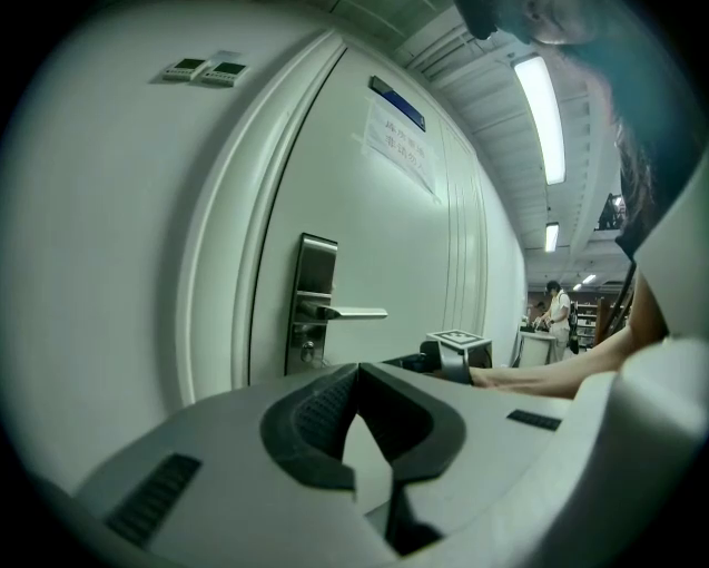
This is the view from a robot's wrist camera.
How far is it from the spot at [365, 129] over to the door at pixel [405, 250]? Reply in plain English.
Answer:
My estimate is 329 millimetres.
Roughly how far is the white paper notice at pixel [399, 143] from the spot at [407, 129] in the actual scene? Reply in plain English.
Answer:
Looks like 111 millimetres.
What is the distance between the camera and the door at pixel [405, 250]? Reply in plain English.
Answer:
Approximately 405 millimetres.
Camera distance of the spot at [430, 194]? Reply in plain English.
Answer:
The spot at [430, 194] sits about 469 millimetres away.
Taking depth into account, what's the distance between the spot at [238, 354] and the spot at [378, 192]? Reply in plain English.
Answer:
Best guess: 423 millimetres.
